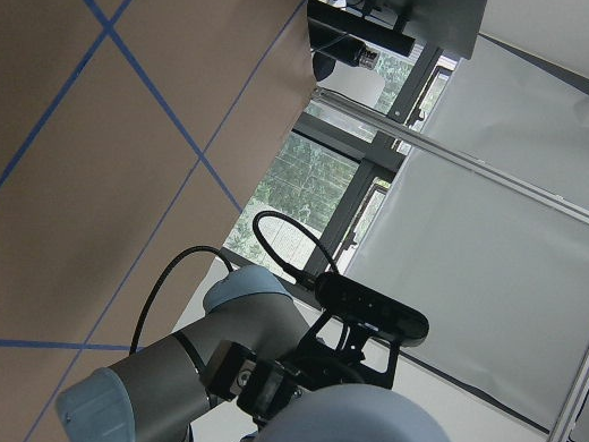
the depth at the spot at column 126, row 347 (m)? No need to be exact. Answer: Roughly 1.1m.
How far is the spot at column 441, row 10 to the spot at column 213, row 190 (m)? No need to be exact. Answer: Roughly 0.6m.
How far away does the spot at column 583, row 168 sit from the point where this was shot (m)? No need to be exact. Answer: Roughly 2.8m.
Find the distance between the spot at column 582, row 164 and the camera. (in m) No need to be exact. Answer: Roughly 2.8m.
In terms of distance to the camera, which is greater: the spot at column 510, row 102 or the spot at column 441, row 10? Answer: The spot at column 510, row 102.
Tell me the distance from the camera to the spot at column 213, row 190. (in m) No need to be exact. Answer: Roughly 1.1m.
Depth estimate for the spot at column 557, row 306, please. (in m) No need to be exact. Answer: Roughly 2.5m.
